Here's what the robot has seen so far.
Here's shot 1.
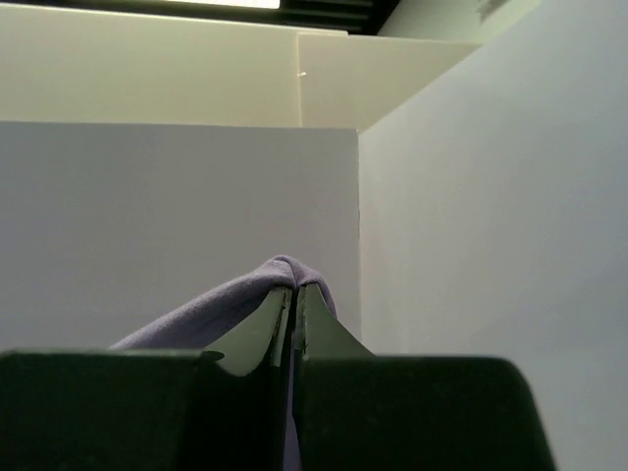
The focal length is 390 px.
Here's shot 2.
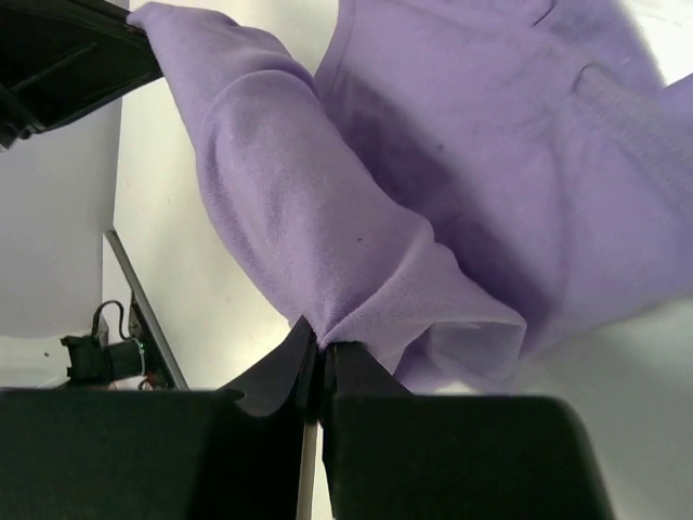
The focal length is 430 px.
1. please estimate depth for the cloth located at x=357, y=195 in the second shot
It's about 14.6 cm away.
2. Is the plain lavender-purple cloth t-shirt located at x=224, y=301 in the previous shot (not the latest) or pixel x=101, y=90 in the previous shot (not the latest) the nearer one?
Closer: the plain lavender-purple cloth t-shirt located at x=224, y=301 in the previous shot (not the latest)
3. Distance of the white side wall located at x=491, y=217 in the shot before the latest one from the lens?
About 47.0 cm.
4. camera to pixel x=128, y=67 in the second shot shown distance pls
About 21.1 cm from the camera.
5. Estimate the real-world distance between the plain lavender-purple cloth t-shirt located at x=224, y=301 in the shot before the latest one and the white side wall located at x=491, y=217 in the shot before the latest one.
approx 41.8 cm
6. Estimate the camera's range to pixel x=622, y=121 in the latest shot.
Estimated at 17.0 cm.
